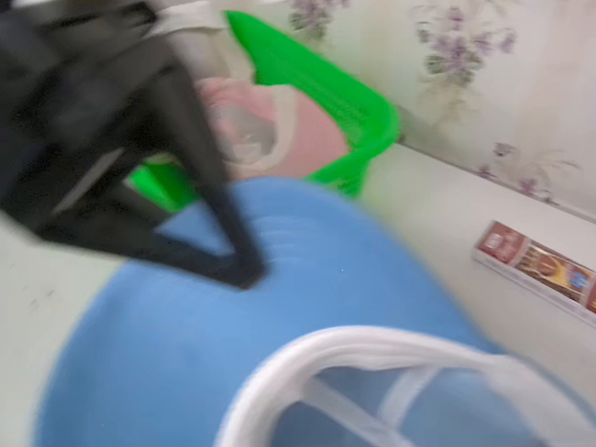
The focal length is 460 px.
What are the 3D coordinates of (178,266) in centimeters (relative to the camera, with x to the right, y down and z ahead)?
(-4.4, 1.5, 17.3)

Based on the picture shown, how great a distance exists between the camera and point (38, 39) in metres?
0.104

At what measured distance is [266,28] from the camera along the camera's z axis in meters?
0.622

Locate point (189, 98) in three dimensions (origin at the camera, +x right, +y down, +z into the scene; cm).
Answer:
(-3.4, -3.8, 15.2)

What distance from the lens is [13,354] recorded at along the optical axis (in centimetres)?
42.1

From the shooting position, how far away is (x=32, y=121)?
0.115 m

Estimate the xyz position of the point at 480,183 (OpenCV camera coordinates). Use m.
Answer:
(0.221, -0.045, 0.549)

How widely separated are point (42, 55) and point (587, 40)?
0.509m

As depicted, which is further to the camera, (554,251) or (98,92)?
(554,251)

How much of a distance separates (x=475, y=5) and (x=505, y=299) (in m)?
0.299

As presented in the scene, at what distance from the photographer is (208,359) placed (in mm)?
189

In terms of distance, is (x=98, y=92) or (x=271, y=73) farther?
(x=271, y=73)

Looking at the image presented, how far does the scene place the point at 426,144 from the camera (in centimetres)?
62.4

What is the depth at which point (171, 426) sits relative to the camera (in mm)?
183

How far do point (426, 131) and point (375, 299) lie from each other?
479mm

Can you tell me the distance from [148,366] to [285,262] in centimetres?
6.5

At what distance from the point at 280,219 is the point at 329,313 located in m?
0.042

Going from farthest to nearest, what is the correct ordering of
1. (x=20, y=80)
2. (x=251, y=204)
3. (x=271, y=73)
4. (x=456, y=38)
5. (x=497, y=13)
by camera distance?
(x=271, y=73)
(x=456, y=38)
(x=497, y=13)
(x=251, y=204)
(x=20, y=80)

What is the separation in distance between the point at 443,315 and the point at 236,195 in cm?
9.0

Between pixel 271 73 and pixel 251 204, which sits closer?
pixel 251 204

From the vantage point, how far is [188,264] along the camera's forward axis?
17.4cm

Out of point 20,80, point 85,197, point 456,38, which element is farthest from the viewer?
point 456,38

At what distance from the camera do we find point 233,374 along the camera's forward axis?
0.626 ft
